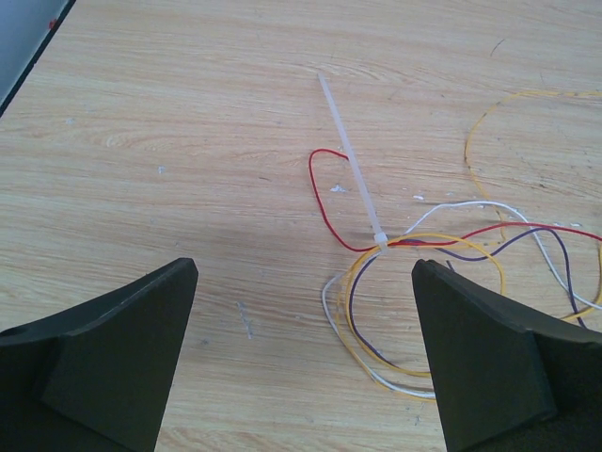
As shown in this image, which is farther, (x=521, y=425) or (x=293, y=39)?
(x=293, y=39)

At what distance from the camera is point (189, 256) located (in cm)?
26.0

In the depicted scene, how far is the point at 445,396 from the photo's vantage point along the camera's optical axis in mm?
114

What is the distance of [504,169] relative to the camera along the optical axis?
1.061 ft

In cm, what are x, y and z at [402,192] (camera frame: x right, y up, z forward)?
(8.2, 2.8, 30.2)

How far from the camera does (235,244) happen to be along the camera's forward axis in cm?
26.7

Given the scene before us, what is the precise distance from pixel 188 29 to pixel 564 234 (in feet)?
1.324

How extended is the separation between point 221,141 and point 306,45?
156mm

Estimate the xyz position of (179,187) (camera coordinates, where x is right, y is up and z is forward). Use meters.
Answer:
(-0.096, 0.030, 0.287)

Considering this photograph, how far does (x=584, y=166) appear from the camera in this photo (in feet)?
1.092

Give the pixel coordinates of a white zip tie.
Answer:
(353,165)

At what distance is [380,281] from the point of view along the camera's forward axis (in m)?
0.262

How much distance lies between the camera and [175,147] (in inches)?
12.08

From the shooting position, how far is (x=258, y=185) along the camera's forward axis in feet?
0.967

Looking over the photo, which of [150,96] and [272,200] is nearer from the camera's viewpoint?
[272,200]

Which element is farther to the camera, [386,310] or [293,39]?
[293,39]

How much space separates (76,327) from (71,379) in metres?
0.011

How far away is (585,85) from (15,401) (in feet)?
1.689
